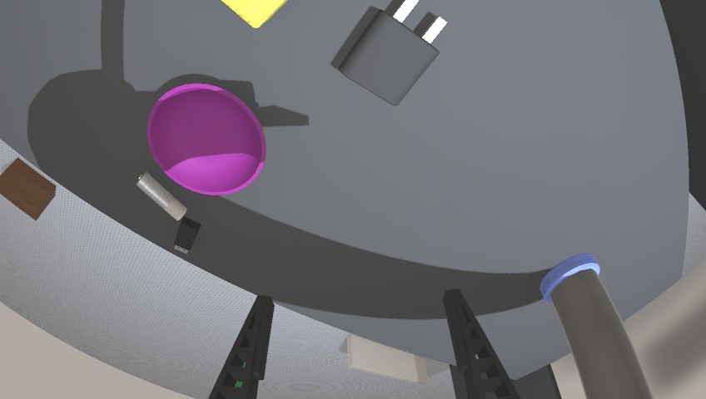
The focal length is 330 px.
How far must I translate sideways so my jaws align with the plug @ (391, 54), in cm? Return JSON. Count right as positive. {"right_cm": 2.2}
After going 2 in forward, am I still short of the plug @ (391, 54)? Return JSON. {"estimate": true}
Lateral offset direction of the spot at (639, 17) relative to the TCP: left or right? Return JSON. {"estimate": "right"}
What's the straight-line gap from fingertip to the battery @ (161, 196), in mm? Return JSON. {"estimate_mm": 208}
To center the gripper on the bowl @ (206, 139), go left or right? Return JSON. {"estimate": "left"}
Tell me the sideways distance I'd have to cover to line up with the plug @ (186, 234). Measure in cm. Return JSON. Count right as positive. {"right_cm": -15.4}
